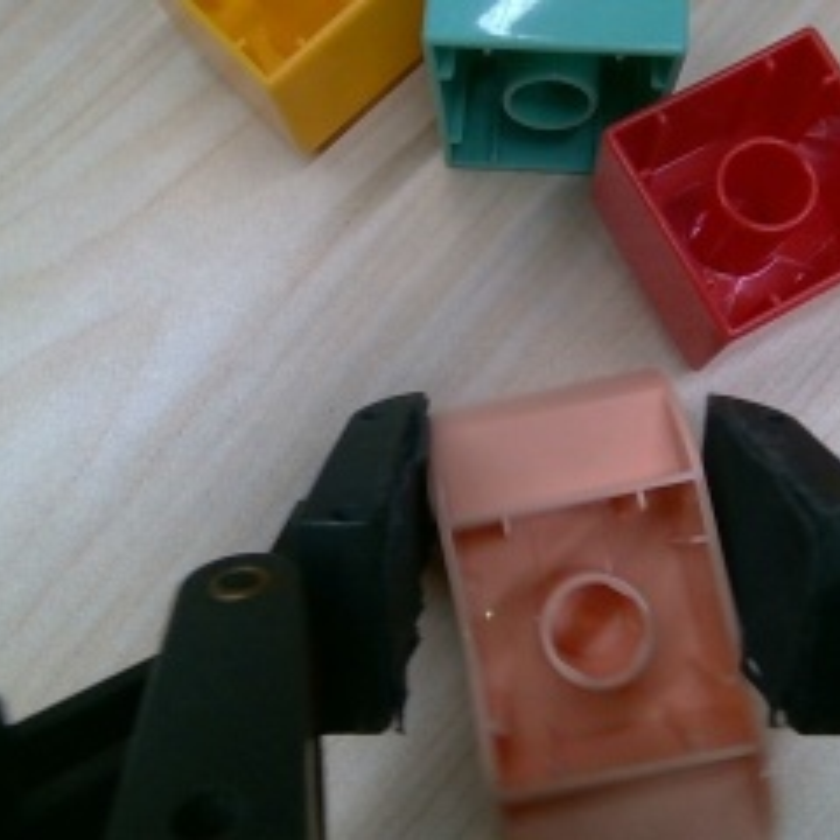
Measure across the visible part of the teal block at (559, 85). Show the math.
Actual size ~ 3.1 cm
Opposite edges: (432, 85), (670, 85)
Size in pixels = 670 - 432 = 238 px
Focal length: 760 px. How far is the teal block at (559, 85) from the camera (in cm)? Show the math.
Depth = focal length * actual size / size in pixels = 760 * 3.1 / 238 = 9.9 cm
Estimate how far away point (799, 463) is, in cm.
7.9
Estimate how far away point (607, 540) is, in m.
0.089
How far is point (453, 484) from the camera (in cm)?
9.0
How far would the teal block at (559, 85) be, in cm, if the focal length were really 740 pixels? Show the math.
Depth = focal length * actual size / size in pixels = 740 * 3.1 / 238 = 9.6 cm
